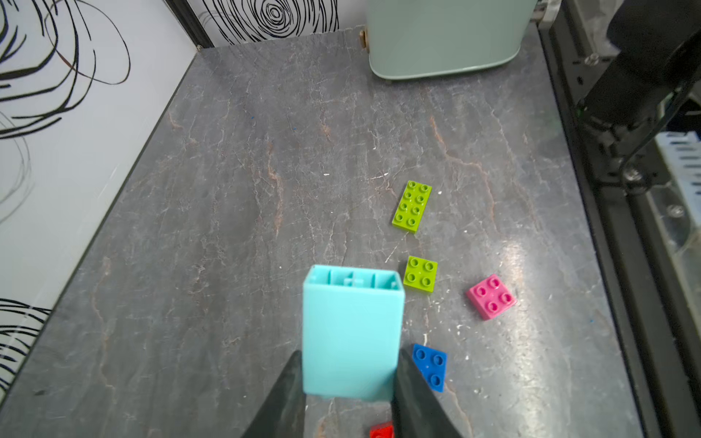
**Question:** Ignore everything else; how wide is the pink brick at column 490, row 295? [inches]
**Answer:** 1.4 inches

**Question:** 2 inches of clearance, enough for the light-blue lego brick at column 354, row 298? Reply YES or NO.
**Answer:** YES

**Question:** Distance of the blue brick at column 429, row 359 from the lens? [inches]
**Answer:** 9.3 inches

